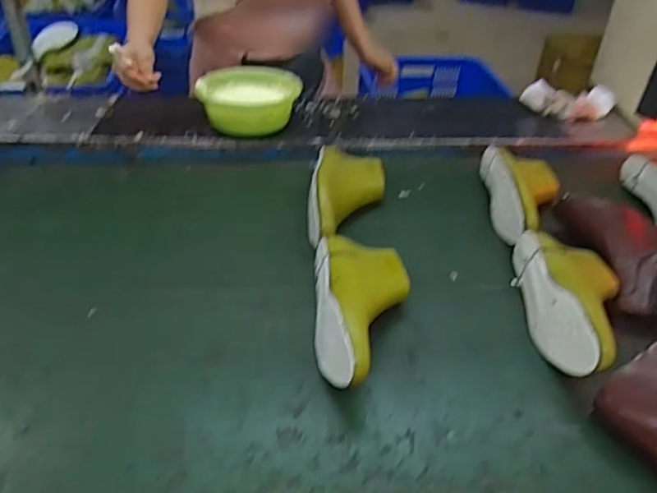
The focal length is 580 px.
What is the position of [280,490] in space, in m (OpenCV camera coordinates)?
(-0.046, 0.236, 0.558)

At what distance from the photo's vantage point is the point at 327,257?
768 mm

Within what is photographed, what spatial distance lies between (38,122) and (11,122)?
5.4 cm

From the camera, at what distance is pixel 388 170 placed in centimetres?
103.1

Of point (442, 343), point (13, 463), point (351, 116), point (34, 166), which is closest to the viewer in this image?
point (13, 463)

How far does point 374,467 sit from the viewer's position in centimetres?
58.2

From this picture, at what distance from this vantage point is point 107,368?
2.204 feet

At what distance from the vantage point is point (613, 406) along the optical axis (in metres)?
0.62

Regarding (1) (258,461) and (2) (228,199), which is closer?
(1) (258,461)

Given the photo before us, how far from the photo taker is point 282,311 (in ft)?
2.49

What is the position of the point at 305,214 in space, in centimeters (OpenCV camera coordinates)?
(-3.7, -5.1, 91.1)

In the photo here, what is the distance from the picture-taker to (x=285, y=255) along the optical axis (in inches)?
33.48

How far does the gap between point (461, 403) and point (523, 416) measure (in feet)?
0.22

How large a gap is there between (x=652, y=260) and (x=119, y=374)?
0.71 metres

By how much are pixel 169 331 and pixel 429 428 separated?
336 mm

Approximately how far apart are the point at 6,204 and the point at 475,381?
2.587 ft

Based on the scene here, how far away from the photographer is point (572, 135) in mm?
1138

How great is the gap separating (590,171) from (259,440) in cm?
82.7

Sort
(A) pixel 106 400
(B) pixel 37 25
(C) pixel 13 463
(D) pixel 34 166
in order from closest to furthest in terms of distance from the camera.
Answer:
(C) pixel 13 463, (A) pixel 106 400, (D) pixel 34 166, (B) pixel 37 25

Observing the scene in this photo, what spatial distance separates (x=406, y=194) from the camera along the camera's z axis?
990 millimetres

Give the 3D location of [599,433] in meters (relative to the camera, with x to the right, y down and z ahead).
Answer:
(0.288, 0.199, 0.615)

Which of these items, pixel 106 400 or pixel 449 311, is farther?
pixel 449 311

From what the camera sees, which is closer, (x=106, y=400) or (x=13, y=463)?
(x=13, y=463)
